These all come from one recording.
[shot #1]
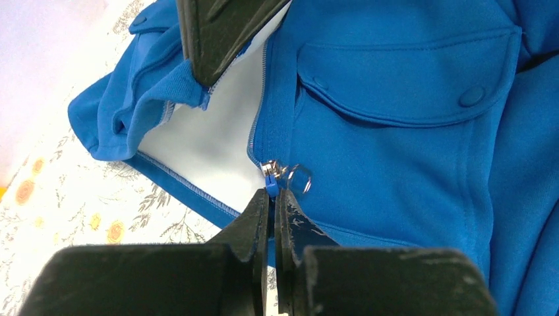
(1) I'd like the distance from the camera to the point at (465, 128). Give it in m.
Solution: 0.185 meters
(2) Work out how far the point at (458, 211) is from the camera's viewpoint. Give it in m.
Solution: 0.177 meters
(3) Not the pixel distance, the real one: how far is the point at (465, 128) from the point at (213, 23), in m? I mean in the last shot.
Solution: 0.170 meters
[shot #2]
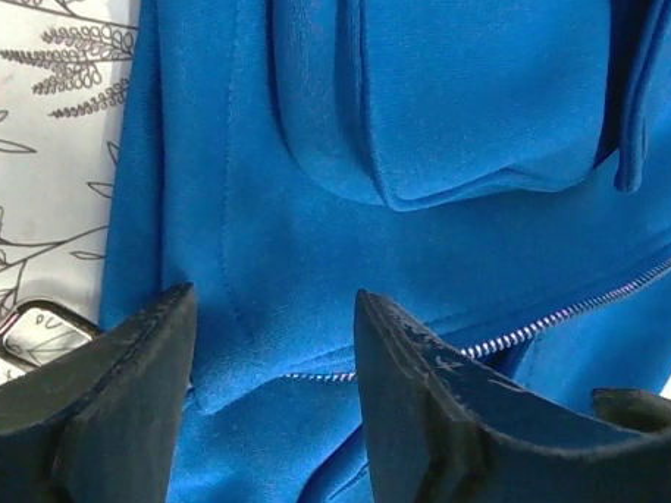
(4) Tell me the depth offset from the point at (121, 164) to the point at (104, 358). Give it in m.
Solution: -0.028 meters
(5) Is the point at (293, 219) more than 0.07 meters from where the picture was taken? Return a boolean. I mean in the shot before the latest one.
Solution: true
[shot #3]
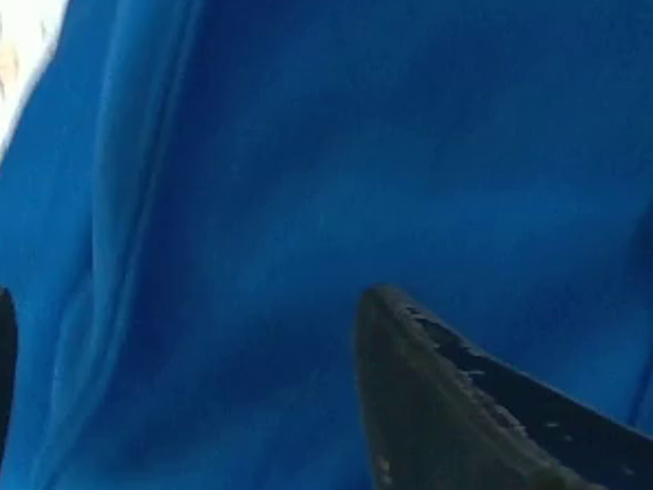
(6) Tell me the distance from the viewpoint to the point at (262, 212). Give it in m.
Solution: 0.174 meters
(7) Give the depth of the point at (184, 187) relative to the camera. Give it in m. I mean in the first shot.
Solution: 0.305 meters
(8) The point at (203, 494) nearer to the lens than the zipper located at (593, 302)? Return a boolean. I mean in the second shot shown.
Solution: true
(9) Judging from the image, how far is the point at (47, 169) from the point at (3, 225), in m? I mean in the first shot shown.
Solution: 0.100 meters
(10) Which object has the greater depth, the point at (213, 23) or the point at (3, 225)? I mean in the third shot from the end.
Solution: the point at (3, 225)
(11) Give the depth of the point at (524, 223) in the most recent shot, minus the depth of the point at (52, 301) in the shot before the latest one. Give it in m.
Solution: 0.044 meters
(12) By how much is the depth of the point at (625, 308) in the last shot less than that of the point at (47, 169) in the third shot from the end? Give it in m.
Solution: 0.230 meters
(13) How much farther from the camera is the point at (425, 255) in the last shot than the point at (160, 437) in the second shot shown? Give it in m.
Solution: 0.059 meters
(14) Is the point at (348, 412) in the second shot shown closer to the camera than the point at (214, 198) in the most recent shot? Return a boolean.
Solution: false
